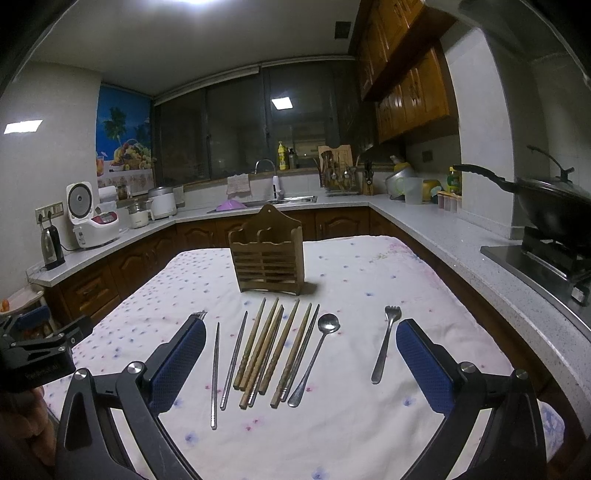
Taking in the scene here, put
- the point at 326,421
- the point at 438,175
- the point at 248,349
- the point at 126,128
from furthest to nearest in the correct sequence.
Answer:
the point at 126,128 → the point at 438,175 → the point at 248,349 → the point at 326,421

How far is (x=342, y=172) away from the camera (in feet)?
5.566

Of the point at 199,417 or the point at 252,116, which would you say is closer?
the point at 199,417

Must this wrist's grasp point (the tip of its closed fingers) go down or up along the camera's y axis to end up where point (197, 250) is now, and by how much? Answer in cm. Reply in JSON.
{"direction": "up", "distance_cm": 4.6}

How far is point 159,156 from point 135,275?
1.666 m

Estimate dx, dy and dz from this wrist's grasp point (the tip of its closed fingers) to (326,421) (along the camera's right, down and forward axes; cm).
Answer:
(2.7, 14.6, 6.7)

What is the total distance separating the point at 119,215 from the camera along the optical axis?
4.693 ft

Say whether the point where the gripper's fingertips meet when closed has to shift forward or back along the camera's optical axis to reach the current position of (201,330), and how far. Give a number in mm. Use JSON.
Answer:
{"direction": "back", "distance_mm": 28}

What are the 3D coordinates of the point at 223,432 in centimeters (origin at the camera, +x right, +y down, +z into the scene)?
(-8.5, 19.7, 18.2)

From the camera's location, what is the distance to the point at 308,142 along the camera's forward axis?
1.946m

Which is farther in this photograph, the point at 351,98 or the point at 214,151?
the point at 214,151

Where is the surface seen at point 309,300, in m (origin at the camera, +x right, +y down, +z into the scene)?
(0.018, 0.094, 0.448)

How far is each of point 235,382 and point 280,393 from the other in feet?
0.199

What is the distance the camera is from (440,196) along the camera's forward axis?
1008 millimetres

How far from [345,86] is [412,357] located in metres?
2.368

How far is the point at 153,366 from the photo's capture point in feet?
0.210

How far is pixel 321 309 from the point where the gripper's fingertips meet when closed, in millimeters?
295

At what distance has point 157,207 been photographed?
1639 mm

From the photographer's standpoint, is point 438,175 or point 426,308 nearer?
point 426,308

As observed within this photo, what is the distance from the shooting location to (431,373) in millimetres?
68

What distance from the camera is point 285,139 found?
1.960 m

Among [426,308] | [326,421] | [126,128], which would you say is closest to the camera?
[326,421]

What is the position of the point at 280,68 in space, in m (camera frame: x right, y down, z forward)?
(-0.200, -1.860, 1.719)

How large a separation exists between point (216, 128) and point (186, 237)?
1.230m

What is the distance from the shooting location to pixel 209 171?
211.0cm

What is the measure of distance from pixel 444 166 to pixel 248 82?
1.984m

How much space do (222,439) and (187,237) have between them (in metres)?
1.644
